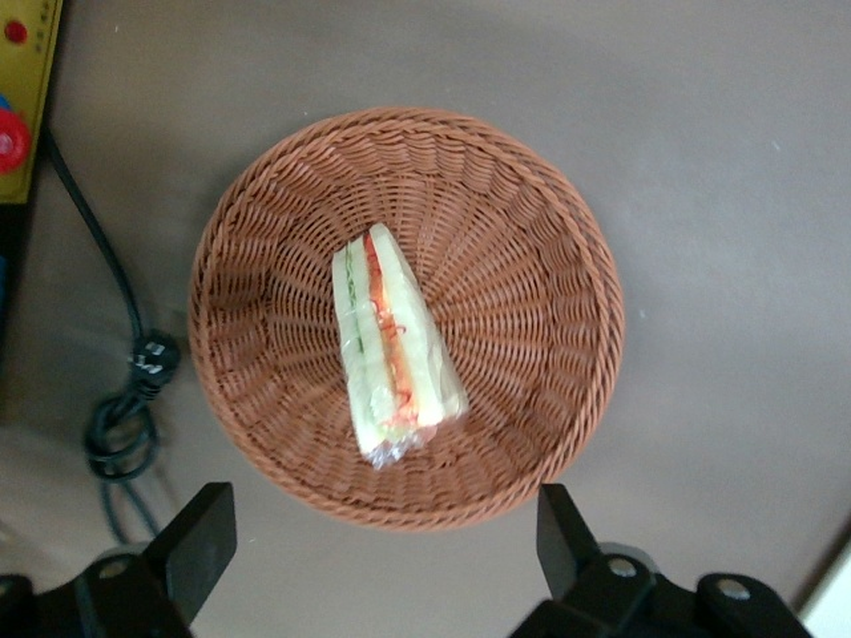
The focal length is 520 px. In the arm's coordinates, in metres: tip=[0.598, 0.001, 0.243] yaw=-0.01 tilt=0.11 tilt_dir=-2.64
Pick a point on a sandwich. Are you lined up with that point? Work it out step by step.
Sandwich: at (390, 350)
Going straight down, the gripper lands at: (428, 366)
Gap right in the picture ≈ -0.023 m
Gap up in the picture ≈ 0.008 m
Picture right, in the arm's axes = (cos(yaw), sin(yaw)) = (cos(-0.01), sin(-0.01)) = (1.000, -0.010)
Picture up, in the arm's axes = (-sin(yaw), cos(yaw)) = (0.010, 1.000)
Move = gap right × picture right + gap up × picture up = -0.023 × (1.000, -0.010) + 0.008 × (0.010, 1.000) = (-0.023, 0.008) m
New position = tip + move = (0.598, 0.001) + (-0.023, 0.008) = (0.575, 0.009) m
Length of the move = √((-0.023)² + 0.008²) = 0.024 m
Lined up (within 0.02 m)? 0.024 ≥ 0.02, so no
